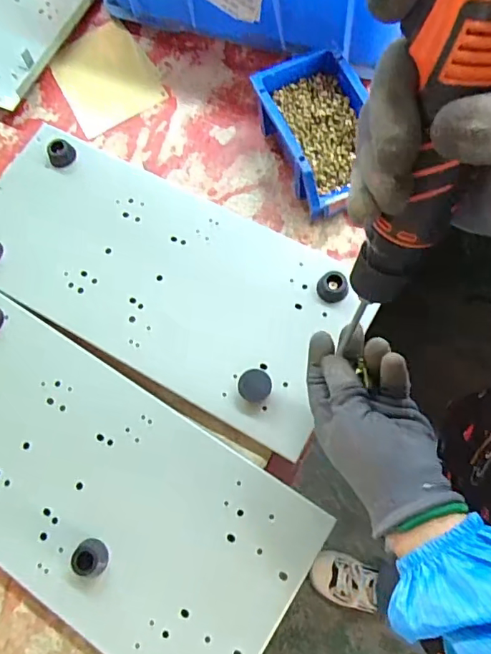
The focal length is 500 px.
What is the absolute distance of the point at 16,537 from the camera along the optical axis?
454 millimetres

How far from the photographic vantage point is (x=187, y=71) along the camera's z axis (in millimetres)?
621

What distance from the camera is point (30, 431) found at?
480mm

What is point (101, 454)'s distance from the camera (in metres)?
0.47

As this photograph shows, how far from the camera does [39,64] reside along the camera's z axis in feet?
2.03

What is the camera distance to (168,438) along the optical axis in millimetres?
467

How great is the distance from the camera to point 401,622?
0.994ft

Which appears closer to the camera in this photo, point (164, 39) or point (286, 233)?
point (286, 233)

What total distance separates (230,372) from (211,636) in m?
0.23

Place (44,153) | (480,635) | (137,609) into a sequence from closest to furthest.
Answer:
1. (480,635)
2. (137,609)
3. (44,153)

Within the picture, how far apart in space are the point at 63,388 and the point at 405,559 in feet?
1.12

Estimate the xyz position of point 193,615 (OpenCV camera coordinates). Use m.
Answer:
(-0.045, 0.247, 0.426)

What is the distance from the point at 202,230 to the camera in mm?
532

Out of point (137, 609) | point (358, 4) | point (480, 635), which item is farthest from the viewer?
point (358, 4)

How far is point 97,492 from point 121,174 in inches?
13.40

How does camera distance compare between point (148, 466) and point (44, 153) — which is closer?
point (148, 466)

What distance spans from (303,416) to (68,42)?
57.2cm

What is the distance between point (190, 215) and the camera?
540 millimetres

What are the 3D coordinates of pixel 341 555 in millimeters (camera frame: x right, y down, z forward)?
(215, 514, 1115)

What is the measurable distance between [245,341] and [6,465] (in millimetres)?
258

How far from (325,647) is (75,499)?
93.5cm

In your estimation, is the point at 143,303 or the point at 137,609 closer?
the point at 137,609

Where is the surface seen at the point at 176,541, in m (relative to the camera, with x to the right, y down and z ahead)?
(-0.062, 0.192, 0.443)
